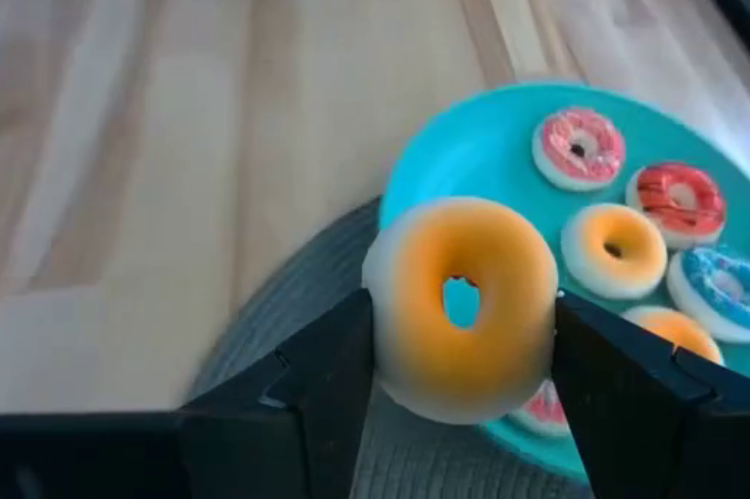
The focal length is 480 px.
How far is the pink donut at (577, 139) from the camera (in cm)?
25.6
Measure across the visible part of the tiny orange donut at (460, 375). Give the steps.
Physical span ≈ 5.0 cm
Opposite edges: (447, 197), (482, 420)
Span in the image = √((482 − 447)² + (420 − 197)²) = 226 px
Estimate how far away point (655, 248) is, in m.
0.219
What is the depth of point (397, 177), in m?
0.221
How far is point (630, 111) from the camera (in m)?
0.264
